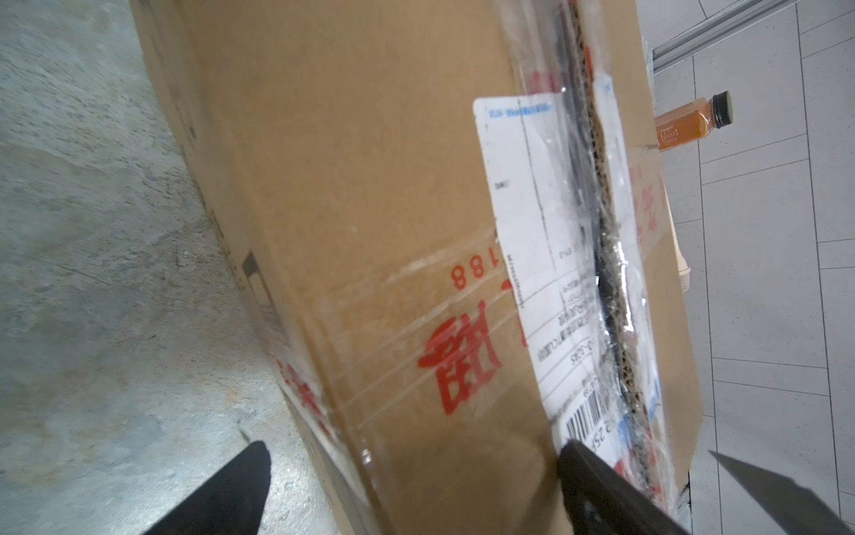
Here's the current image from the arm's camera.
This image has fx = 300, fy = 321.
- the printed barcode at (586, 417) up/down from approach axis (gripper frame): up 0.6 cm
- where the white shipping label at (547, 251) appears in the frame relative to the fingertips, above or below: above
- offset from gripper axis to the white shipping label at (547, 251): right 4.3 cm, then up 5.5 cm
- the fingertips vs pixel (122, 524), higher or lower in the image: higher
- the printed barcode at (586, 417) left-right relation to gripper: right
